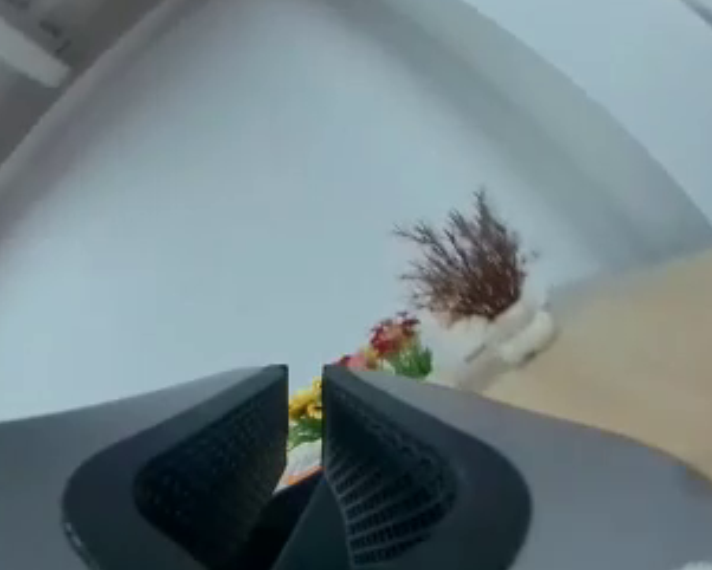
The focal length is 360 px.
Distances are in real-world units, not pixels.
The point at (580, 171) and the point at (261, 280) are 100.3 cm apart.
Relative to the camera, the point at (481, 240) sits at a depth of 55.0 cm.
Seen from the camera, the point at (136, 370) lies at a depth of 115.0 cm.
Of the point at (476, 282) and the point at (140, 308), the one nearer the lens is the point at (476, 282).
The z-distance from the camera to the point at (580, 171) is 92.5 cm.
